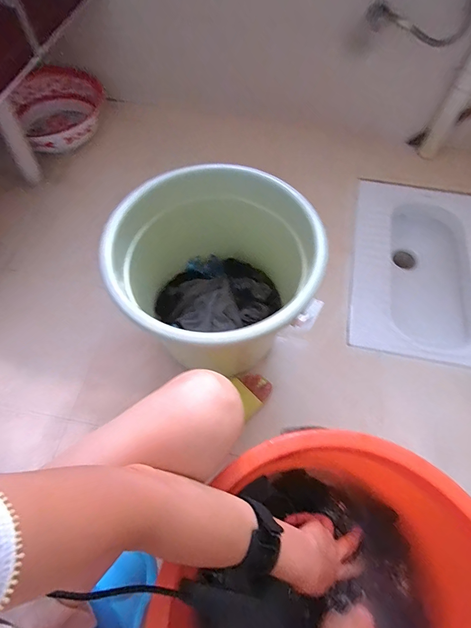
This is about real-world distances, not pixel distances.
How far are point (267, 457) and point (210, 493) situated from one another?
0.312 ft

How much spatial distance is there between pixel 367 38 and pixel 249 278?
777 mm

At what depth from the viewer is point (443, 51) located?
0.910 meters

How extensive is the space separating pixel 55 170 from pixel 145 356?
0.757 m

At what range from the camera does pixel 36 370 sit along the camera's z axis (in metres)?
0.794

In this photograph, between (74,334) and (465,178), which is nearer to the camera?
(74,334)

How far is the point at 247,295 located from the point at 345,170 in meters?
0.759

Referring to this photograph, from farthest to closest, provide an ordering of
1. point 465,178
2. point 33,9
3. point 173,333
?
point 465,178 → point 33,9 → point 173,333

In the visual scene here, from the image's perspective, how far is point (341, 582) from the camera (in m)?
0.425

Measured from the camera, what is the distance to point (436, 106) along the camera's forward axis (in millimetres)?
1004

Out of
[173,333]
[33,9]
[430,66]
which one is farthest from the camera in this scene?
[430,66]

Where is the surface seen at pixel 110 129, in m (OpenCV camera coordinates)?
(-0.413, -0.608, 1.114)

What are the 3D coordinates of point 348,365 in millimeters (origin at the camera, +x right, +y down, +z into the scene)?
(263, 121, 789)

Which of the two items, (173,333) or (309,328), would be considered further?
(309,328)

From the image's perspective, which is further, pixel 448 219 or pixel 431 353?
pixel 448 219

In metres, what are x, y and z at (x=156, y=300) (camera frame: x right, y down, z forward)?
(-0.176, -0.030, 0.756)

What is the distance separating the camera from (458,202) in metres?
1.028

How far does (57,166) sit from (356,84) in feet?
3.186

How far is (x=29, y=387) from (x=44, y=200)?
2.133 ft

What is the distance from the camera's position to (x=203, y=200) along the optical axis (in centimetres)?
67.7

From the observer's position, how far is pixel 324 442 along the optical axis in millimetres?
385

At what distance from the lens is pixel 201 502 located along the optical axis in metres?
0.292

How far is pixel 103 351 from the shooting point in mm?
777
